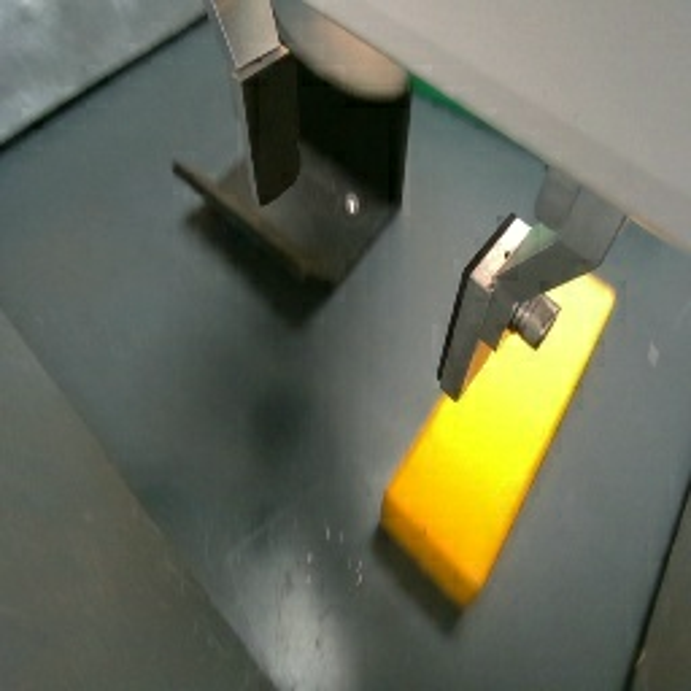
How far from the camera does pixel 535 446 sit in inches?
7.67

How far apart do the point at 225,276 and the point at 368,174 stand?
11.7 centimetres

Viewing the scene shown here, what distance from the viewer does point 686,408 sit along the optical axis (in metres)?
0.236

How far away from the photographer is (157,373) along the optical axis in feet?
0.837

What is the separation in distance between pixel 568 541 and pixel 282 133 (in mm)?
196

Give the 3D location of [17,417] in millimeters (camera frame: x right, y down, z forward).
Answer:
(-164, 28, 213)

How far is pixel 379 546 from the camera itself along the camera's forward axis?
0.208 m

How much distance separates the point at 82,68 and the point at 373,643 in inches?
16.74

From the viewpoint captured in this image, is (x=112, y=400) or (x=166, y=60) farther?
(x=166, y=60)

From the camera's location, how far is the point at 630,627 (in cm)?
19.0

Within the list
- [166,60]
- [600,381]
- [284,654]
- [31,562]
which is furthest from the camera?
[166,60]

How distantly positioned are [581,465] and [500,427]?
0.061 meters

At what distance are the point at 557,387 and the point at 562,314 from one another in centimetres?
3.7

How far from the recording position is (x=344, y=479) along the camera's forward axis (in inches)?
8.80

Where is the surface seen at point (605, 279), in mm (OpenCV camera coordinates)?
(180, -33, 279)

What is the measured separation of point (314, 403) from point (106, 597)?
0.121 m

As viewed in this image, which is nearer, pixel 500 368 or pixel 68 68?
pixel 500 368

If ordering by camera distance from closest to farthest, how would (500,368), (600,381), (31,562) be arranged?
(31,562)
(500,368)
(600,381)

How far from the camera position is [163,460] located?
0.231 metres

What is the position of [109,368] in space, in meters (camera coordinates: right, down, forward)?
(-0.141, 0.011, 0.258)

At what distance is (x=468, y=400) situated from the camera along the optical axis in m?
0.207

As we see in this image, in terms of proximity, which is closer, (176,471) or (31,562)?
(31,562)

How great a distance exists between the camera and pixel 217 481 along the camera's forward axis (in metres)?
0.225
